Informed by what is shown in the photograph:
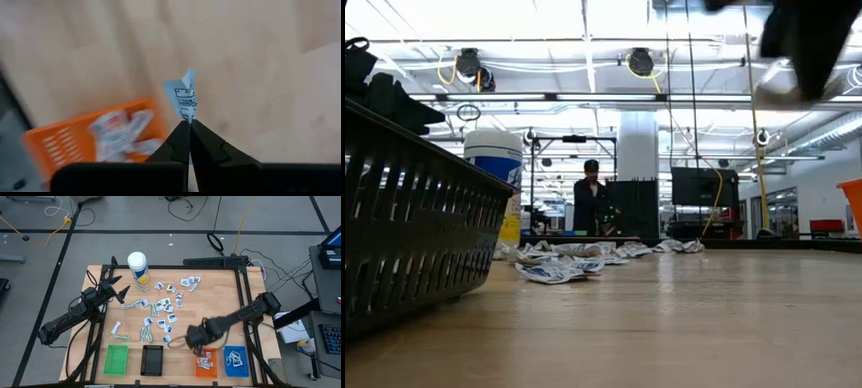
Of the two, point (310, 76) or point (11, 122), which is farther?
point (11, 122)

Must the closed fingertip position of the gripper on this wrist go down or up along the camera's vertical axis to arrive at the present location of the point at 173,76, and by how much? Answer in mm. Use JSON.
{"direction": "up", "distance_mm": 44}

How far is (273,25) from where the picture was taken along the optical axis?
0.203 meters

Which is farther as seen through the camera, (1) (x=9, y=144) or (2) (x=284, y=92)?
(1) (x=9, y=144)

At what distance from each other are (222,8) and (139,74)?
126mm

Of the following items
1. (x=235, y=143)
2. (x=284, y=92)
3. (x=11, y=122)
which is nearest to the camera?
(x=284, y=92)

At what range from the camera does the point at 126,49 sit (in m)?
0.215

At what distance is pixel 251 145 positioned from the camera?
243mm

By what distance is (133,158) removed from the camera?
24.3cm

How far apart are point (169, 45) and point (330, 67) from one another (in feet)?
0.659

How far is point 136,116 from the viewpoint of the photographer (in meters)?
0.231

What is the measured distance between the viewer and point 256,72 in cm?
21.7

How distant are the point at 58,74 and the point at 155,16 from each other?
147mm

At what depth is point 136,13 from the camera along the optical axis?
0.669ft

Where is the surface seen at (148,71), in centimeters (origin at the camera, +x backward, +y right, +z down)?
(-22.1, -2.9, -3.2)

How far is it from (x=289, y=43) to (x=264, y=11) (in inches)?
1.95

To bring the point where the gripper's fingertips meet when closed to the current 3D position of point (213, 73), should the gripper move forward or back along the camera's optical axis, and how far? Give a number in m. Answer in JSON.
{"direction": "forward", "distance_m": 0.110}

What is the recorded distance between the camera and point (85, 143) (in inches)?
9.72

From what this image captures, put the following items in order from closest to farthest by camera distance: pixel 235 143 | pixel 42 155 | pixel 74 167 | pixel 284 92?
pixel 74 167 < pixel 42 155 < pixel 284 92 < pixel 235 143

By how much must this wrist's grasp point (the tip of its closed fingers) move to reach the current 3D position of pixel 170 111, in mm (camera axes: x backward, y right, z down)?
(-125, -12, 0)

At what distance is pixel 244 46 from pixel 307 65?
8.3 centimetres

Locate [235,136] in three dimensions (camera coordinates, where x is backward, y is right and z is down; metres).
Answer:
(-0.240, 0.090, 0.054)

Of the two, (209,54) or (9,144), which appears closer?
(209,54)

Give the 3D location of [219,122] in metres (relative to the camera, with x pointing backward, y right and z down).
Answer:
(-0.236, 0.066, 0.034)

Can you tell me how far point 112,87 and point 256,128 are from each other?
7.97 inches

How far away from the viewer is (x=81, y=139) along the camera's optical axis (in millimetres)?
245

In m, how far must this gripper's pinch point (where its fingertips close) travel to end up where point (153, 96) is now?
0.126
